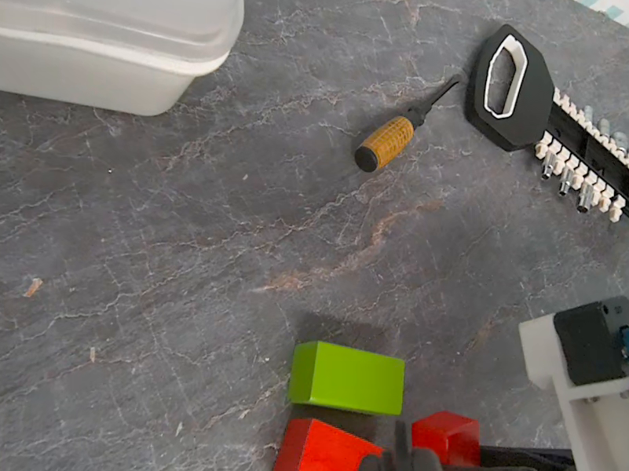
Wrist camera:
Along its longest axis, how long is the green block seen at (343, 378), in millimeters? Roughly is fine. Answer: 65
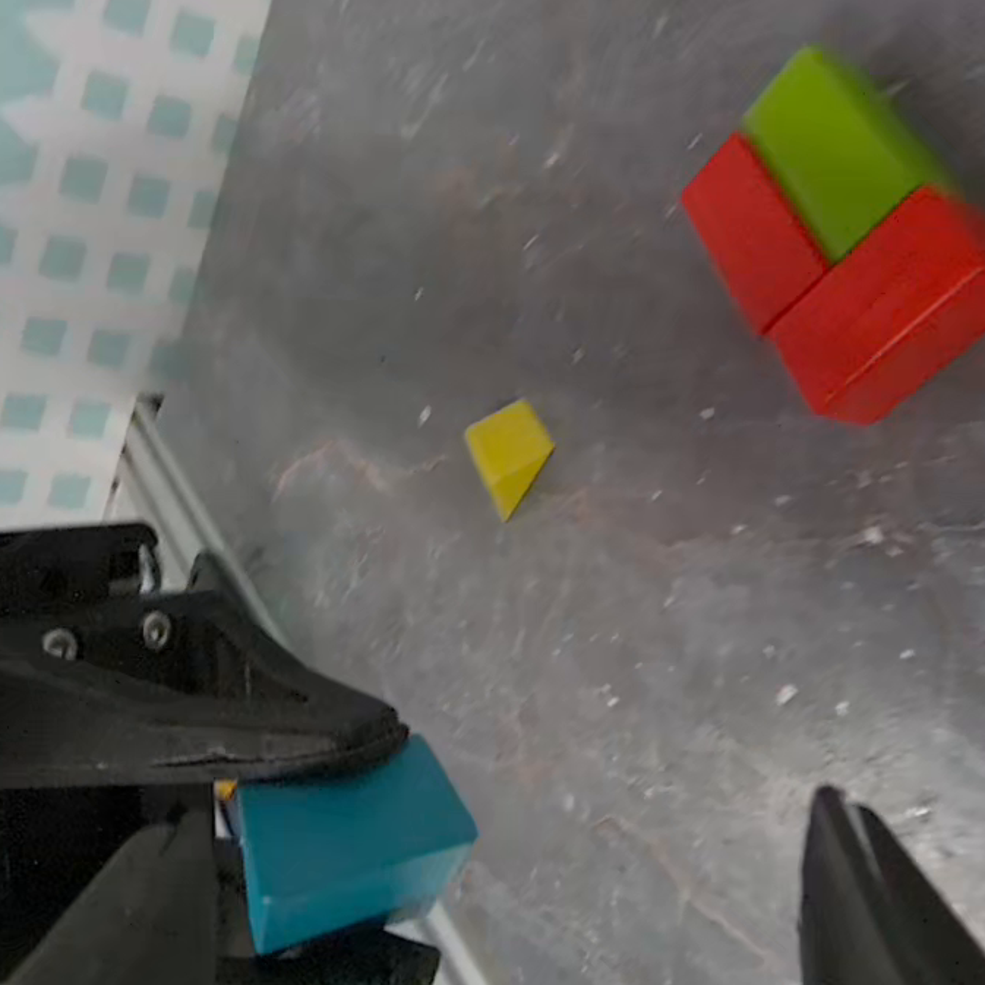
Along its longest axis, how long is the blue block seen at (353, 851), in millimeters? Roughly is fine. Answer: 32
